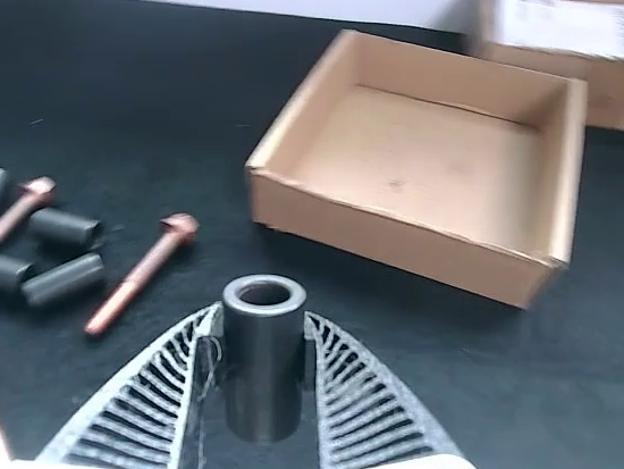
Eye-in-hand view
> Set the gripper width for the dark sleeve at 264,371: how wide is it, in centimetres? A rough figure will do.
The real-world width of the dark sleeve at 264,371 is close to 2 centimetres.
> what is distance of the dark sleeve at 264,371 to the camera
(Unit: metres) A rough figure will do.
The camera is separated from the dark sleeve at 264,371 by 0.12 metres.
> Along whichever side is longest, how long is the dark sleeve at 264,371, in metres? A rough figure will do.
Judging from the image, the dark sleeve at 264,371 is about 0.04 metres long.
